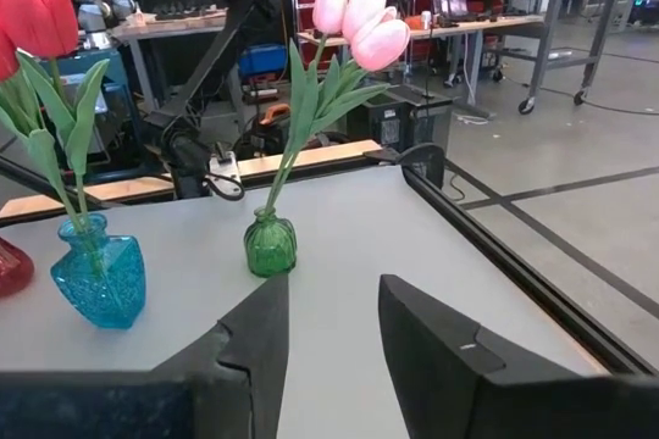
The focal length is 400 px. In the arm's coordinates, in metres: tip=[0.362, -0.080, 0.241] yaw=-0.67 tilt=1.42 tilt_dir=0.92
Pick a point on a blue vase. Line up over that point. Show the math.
Blue vase: at (98, 273)
Where the gripper would land: below the image
Offset right in the image ≈ -0.226 m
Offset up in the image ≈ 0.226 m
Image right, in the arm's axes = (cos(yaw), sin(yaw)) = (cos(-0.67), sin(-0.67)) = (0.784, -0.621)
Image up, in the arm's axes = (-sin(yaw), cos(yaw)) = (0.621, 0.784)
Move = offset right · image right + offset up · image up = -0.226 · (0.784, -0.621) + 0.226 · (0.621, 0.784) = (-0.037, 0.318) m
New position = tip + move = (0.362, -0.080) + (-0.037, 0.318) = (0.325, 0.238) m
Length of the move = √((-0.037)² + 0.318²) = 0.320 m
Lined up to begin with (within 0.02 m)? 0.320 ≥ 0.02, so no
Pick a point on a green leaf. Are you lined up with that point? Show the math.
Green leaf: at (76, 146)
Where the gripper would land: below the image
Offset right in the image ≈ -0.186 m
Offset up in the image ≈ 0.206 m
Image right, in the arm's axes = (cos(yaw), sin(yaw)) = (cos(-0.67), sin(-0.67)) = (0.784, -0.621)
Image up, in the arm's axes = (-sin(yaw), cos(yaw)) = (0.621, 0.784)
Move = offset right · image right + offset up · image up = -0.186 · (0.784, -0.621) + 0.206 · (0.621, 0.784) = (-0.018, 0.277) m
New position = tip + move = (0.362, -0.080) + (-0.018, 0.277) = (0.344, 0.197) m
Length of the move = √((-0.018)² + 0.277²) = 0.278 m
Lined up (within 0.02 m)? 0.278 ≥ 0.02, so no
